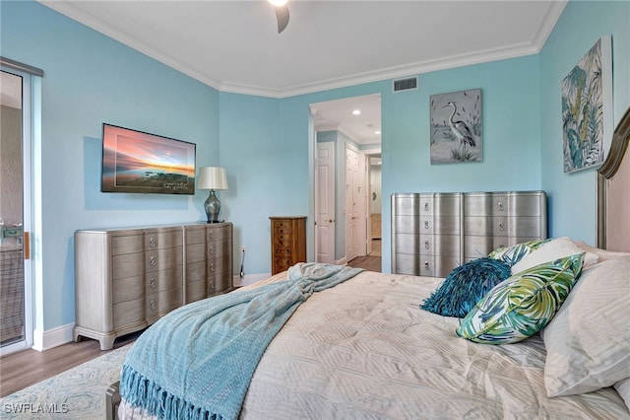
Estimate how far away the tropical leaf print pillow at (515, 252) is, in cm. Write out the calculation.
Edge pixels: (488, 255), (550, 240)
Actual size: about 34.4 cm
Size in the image = sqrt((550 - 488)^2 + (255 - 240)^2) = 64 px
Focal length: about 310 px
Distance from the camera = focal length * actual size / size in the image = 310 * 34.4 / 64 = 166.6 cm
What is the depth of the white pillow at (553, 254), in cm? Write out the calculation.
Edge pixels: (511, 266), (598, 258)
Actual size: about 39.3 cm
Size in the image = sqrt((598 - 511)^2 + (266 - 258)^2) = 87 px
Distance from the camera = focal length * actual size / size in the image = 310 * 39.3 / 87 = 140.0 cm
